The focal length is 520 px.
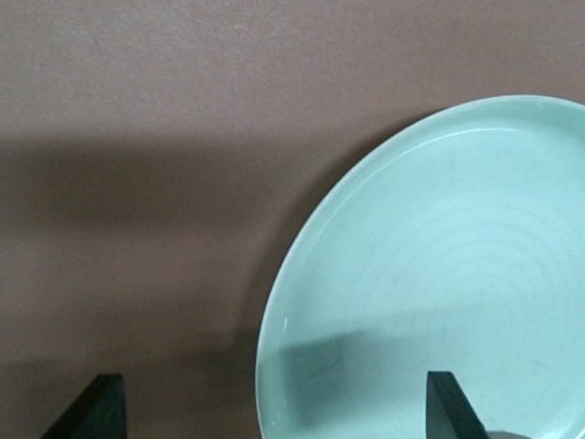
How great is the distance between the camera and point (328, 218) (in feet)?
0.58

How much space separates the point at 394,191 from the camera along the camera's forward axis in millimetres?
182

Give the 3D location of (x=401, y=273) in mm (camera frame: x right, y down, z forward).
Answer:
(40, 20, 190)

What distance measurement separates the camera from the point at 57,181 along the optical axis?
157mm

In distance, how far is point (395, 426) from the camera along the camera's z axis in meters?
0.20

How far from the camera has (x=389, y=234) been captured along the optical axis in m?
0.18

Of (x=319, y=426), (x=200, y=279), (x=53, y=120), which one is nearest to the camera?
(x=53, y=120)

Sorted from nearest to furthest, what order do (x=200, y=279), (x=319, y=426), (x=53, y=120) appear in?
(x=53, y=120), (x=200, y=279), (x=319, y=426)

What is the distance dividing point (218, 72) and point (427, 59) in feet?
0.24

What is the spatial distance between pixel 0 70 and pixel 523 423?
0.23 meters

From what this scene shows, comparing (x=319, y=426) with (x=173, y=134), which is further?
(x=319, y=426)

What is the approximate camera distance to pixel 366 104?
0.575ft

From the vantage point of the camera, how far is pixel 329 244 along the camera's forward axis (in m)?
0.18

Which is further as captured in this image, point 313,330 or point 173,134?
point 313,330

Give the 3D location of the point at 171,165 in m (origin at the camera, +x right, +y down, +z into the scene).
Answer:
(-0.038, -0.017, 0.164)

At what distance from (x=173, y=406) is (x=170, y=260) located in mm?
52

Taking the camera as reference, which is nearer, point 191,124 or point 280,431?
point 191,124

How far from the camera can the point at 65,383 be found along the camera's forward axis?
0.17 m

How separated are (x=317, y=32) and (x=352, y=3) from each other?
1.6 cm

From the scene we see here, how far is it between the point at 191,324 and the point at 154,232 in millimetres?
34

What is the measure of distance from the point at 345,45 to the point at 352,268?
77mm

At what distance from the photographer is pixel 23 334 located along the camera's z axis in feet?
0.54

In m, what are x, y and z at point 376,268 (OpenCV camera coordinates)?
(0.030, 0.018, 0.187)
